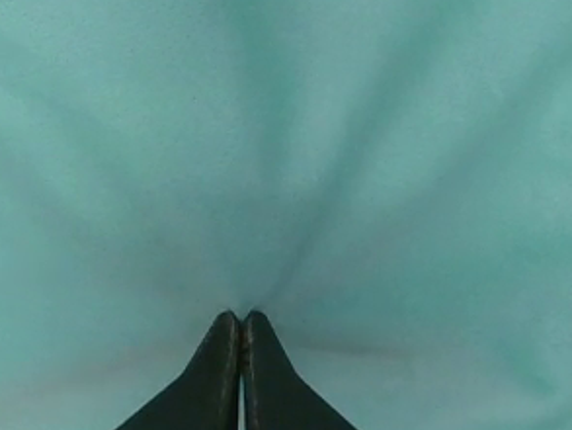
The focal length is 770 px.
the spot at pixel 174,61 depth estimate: 0.166 m
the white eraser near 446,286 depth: Not in this picture
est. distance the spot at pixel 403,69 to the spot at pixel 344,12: 0.018 m
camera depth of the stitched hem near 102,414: Not in frame
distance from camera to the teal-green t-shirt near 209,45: 0.167 m
